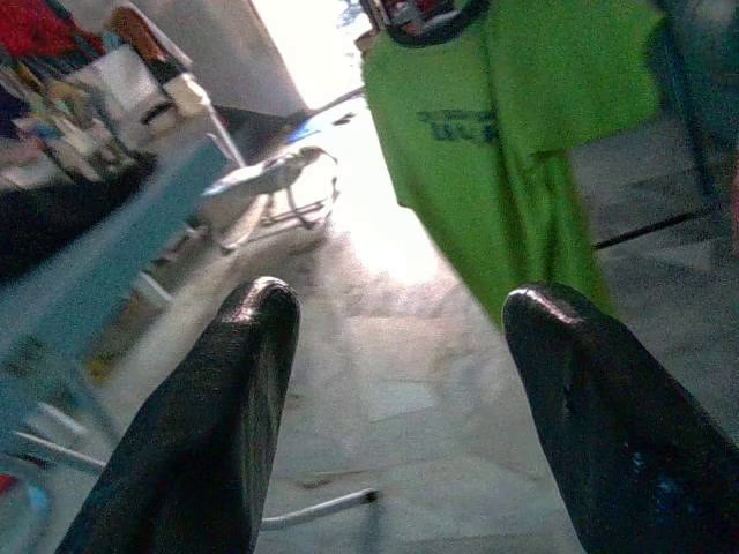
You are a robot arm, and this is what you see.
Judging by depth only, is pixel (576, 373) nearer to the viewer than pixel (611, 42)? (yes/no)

yes

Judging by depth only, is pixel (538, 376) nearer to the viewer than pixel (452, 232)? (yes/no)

yes

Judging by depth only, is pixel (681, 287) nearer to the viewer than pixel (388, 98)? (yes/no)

no

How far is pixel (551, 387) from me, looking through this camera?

3.3 inches

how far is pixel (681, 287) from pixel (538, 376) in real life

41.3 inches

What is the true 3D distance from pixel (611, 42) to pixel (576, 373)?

16.9 inches

